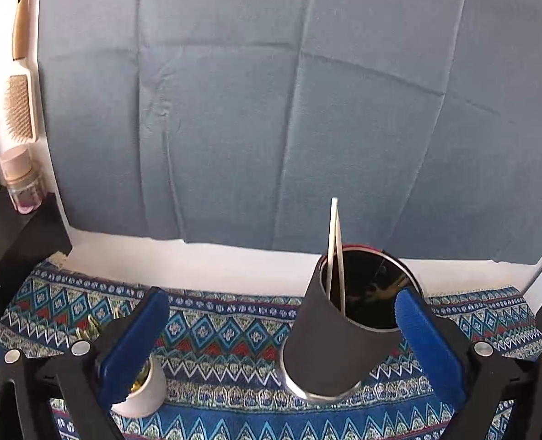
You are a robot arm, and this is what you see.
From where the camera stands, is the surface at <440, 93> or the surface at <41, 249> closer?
the surface at <440, 93>

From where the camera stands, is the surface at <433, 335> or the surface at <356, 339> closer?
the surface at <433, 335>

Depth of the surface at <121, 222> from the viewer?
43.0 cm

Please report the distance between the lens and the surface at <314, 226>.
43.7 cm

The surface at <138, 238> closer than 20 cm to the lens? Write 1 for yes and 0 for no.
0

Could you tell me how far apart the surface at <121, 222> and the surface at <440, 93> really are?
52.8 cm

